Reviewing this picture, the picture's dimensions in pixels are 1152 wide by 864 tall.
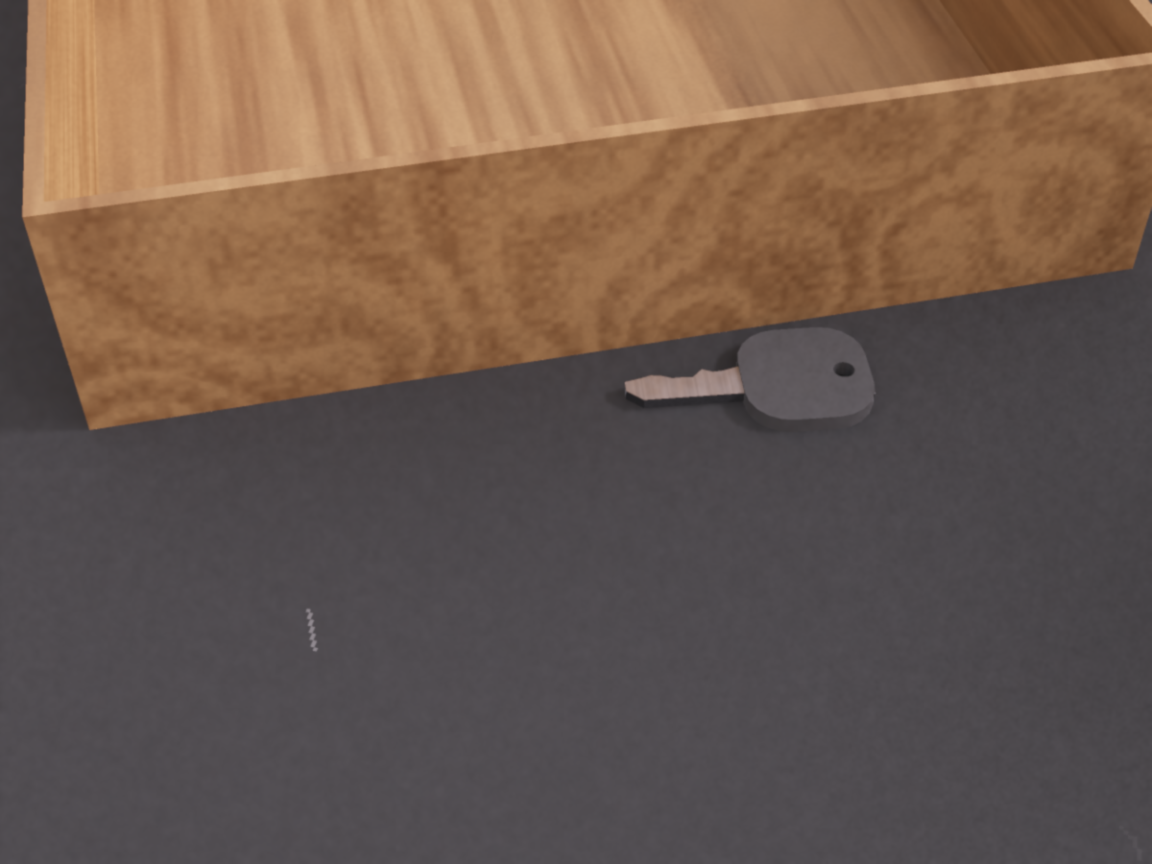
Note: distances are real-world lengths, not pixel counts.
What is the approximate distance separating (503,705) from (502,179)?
89 mm

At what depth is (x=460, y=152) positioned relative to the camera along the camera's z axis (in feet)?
0.902

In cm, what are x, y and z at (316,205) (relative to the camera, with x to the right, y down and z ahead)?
(-4.4, -3.8, 27.4)

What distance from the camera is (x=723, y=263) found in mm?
303

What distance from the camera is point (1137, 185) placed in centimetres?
31.2

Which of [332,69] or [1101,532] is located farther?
[332,69]

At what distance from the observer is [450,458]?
0.962 ft

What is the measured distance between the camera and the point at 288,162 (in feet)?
1.147

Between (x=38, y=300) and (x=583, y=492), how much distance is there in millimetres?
119

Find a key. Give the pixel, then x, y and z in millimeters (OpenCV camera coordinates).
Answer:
(779, 381), at (37, -9, 302)

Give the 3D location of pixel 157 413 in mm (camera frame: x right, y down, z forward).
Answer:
(-76, -3, 299)

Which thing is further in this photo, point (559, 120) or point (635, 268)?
point (559, 120)

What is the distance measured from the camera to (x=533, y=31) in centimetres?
38.5

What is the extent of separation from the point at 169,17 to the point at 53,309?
0.449 ft

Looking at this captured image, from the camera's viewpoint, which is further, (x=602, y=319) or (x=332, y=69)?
(x=332, y=69)

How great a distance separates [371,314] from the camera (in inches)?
11.56

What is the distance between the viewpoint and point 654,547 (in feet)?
0.913

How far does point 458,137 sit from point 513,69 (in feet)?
0.093
